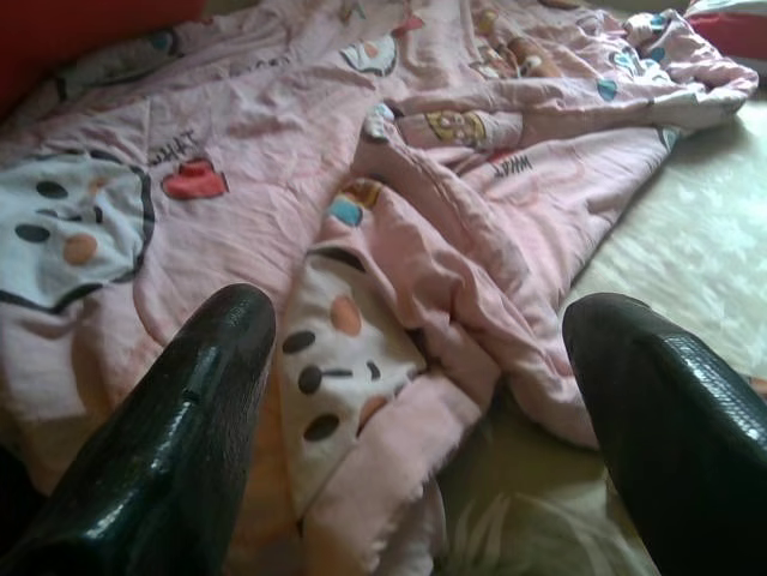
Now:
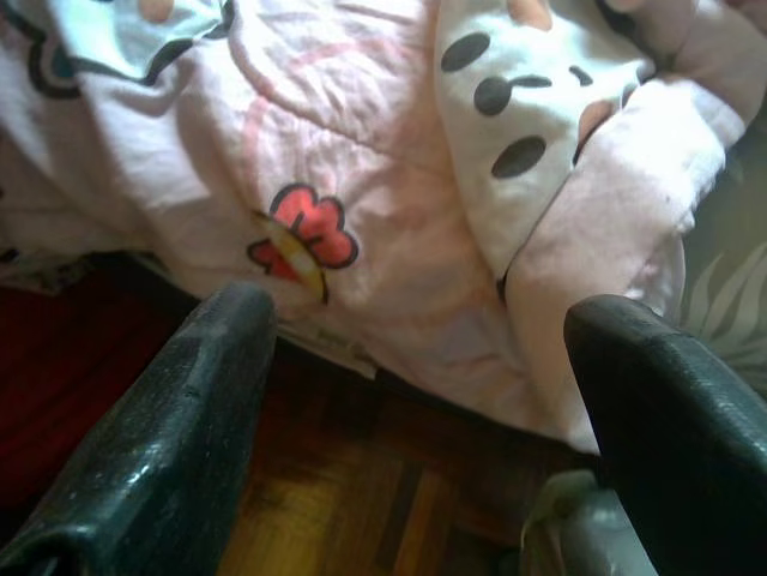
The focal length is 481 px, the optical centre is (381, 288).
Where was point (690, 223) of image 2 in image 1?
[419, 495]
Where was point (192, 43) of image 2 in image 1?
[101, 286]
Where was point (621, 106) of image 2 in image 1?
[393, 397]
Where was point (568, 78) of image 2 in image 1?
[364, 371]
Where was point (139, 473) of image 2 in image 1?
on the gripper
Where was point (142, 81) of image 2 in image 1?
[49, 309]
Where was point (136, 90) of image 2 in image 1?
[41, 318]
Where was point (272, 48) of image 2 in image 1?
[167, 297]
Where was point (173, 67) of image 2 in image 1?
[79, 303]
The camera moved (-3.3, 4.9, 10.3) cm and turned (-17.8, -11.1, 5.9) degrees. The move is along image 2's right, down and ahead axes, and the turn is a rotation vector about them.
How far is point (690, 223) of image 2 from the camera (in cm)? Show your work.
Match in image 1: (419, 495)
Lens distortion: small
Corrected for the turn = (419, 495) rotated by (17.8, 11.1, -5.9) degrees = (522, 329)
Disparity in x = 522 - 690 = -168 px
Pixels from centre = 522 - 381 = 141 px
Depth = (focal length × move right - pixels from centre × move ahead) / disparity = (481 × (-3.3) - 141 × 10.3) / (-168) = (-1587.3 - 1452.3) / (-168) = -3039.6 / (-168) = 18.1 cm
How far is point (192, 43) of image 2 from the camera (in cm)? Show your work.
Match in image 1: (101, 286)
Lens distortion: small
Corrected for the turn = (101, 286) rotated by (17.8, 11.1, -5.9) degrees = (200, 162)
Disparity in y = 162 - 43 = 119 px
Pixels from centre = 162 - 288 = -126 px
Depth = (focal length × move down - pixels from centre × move ahead) / disparity = (481 × 4.9 - (-126) × 10.3) / 119 = (2356.9 - (-1297.8)) / 119 = 3654.7 / 119 = 30.7 cm
